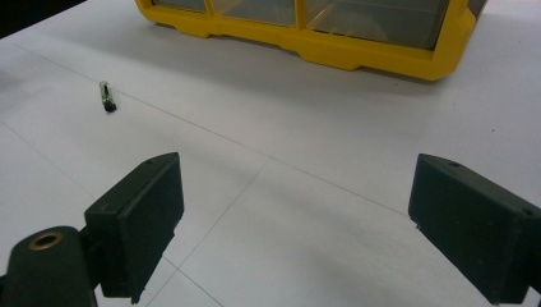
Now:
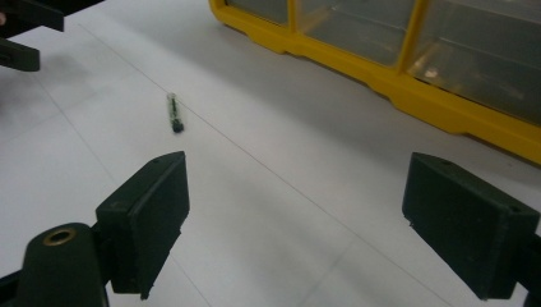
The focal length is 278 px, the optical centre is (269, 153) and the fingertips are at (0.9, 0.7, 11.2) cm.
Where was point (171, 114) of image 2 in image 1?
[103, 97]
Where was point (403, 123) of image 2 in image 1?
[313, 71]
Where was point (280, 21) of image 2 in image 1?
[200, 8]
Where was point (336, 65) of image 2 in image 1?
[252, 36]
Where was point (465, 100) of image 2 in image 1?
[357, 39]
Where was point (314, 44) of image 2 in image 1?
[230, 20]
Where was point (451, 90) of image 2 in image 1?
[345, 34]
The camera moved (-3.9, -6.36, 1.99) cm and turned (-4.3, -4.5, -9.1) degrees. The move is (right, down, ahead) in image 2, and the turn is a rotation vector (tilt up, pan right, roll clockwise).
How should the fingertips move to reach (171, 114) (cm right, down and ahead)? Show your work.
In image 1: (103, 97)
Lens distortion: small
Without the rotation = (103, 97) rotated by (4.3, 4.5, 9.1) degrees = (140, 54)
Parallax in y = 54 - 114 = -60 px
Pixels from centre = 54 - 153 = -99 px
Depth = (focal length * move down - pixels from centre * move ahead) / parallax = (278 * (-6.36) - (-99) * 1.99) / (-60) = (-1768.08 - (-197.01)) / (-60) = -1571.07 / (-60) = 26.2 cm
Right of the camera = (x - centre x) * depth / focal length = (171 - 269) * 26.2 / 278 = -9.2 cm
Down from the camera = (y - centre y) * depth / focal length = (114 - 153) * 26.2 / 278 = -3.7 cm
Offset = (right, down, depth) - fingertips = (-9.2, -3.7, 26.2) - (0.9, 0.7, 11.2) = (-10.1, -4.4, 15.0) cm
Is that point where the fingertips would close? no
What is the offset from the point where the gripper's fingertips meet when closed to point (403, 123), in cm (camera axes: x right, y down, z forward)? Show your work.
In image 1: (313, 71)
Lens distortion: small
Without the rotation = (313, 71) rotated by (4.3, 4.5, 9.1) degrees = (352, 56)
Parallax in y = 56 - 123 = -67 px
Pixels from centre = 56 - 153 = -97 px
Depth = (focal length * move down - pixels from centre * move ahead) / parallax = (278 * (-6.36) - (-97) * 1.99) / (-67) = (-1768.08 - (-193.03)) / (-67) = -1575.05 / (-67) = 23.5 cm
Right of the camera = (x - centre x) * depth / focal length = (403 - 269) * 23.5 / 278 = 11.3 cm
Down from the camera = (y - centre y) * depth / focal length = (123 - 153) * 23.5 / 278 = -2.5 cm
Offset = (right, down, depth) - fingertips = (11.3, -2.5, 23.5) - (0.9, 0.7, 11.2) = (10.4, -3.2, 12.3) cm
Is that point where the fingertips would close? no
